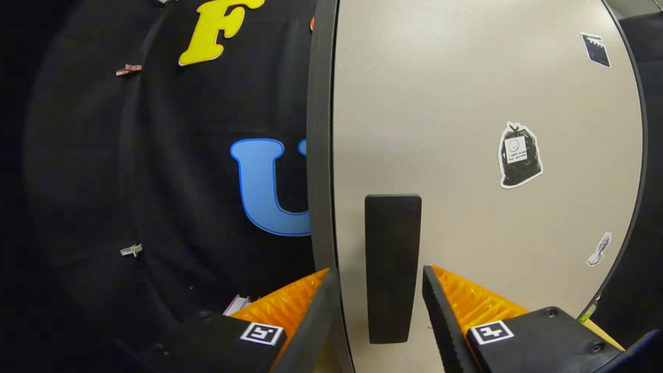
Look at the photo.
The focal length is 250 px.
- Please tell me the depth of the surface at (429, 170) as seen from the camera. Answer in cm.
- 14.4 cm from the camera.
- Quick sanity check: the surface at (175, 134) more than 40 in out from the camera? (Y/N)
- N.
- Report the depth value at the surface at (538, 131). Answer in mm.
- About 125 mm from the camera.
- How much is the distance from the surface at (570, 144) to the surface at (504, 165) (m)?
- That's roughly 0.073 m.
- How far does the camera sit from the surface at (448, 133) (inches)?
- About 5.4 in.
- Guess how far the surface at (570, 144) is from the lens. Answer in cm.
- I'd say 12.1 cm.
